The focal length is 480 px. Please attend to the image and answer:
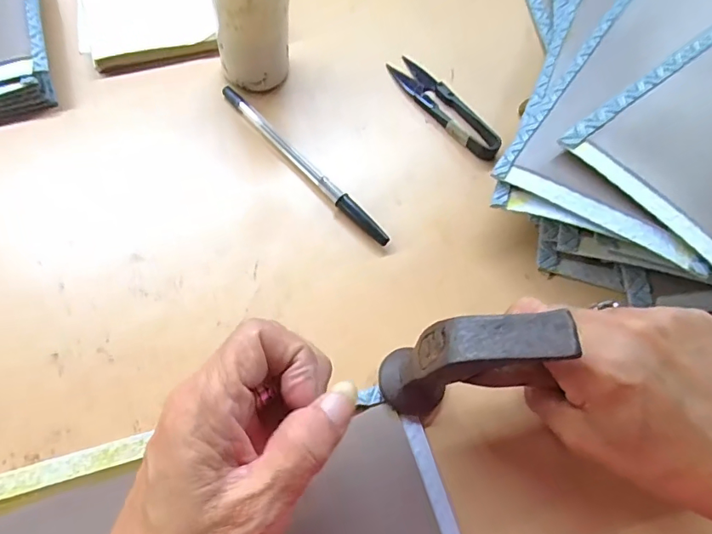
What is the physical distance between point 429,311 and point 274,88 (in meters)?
0.181

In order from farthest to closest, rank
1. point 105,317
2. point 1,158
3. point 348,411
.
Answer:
point 1,158
point 105,317
point 348,411

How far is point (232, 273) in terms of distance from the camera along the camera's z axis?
26.5 cm

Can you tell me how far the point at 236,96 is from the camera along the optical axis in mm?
310

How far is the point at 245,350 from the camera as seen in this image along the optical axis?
0.524 feet

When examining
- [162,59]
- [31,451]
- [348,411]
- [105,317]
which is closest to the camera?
[348,411]

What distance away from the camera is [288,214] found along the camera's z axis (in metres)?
0.284

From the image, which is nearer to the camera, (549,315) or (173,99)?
(549,315)

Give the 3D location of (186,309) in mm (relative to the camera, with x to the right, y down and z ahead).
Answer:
(-92, 23, 254)

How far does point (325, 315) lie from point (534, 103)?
177 mm

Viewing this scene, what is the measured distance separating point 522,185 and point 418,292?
0.263ft

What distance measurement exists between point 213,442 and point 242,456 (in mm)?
13

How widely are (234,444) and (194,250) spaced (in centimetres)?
14.5

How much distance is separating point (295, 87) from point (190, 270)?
5.92 inches

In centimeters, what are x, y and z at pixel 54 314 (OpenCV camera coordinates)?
(-16.1, 2.5, 24.2)

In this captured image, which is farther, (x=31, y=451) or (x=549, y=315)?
(x=31, y=451)

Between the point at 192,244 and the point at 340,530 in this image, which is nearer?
the point at 340,530

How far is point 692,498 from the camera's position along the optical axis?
187 mm

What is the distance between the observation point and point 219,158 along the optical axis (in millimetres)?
298

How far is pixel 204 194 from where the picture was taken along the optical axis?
286mm

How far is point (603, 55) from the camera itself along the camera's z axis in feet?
1.011

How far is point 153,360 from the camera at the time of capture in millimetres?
241

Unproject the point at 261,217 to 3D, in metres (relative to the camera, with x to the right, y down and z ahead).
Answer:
(-0.057, -0.030, 0.282)
